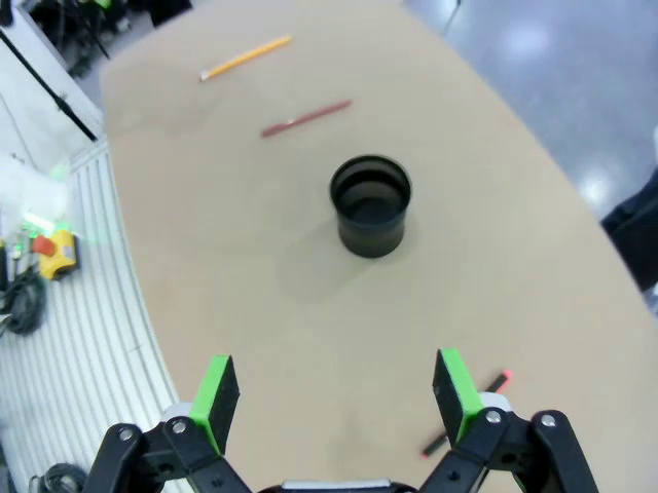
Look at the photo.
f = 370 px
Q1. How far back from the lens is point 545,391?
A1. Around 37.2 centimeters.

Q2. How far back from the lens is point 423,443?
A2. Around 37.3 centimeters.

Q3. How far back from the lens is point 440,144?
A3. Around 49.0 centimeters.

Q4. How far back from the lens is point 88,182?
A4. Around 72.0 centimeters.

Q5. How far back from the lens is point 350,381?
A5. Around 40.6 centimeters.

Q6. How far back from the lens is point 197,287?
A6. Around 46.4 centimeters.

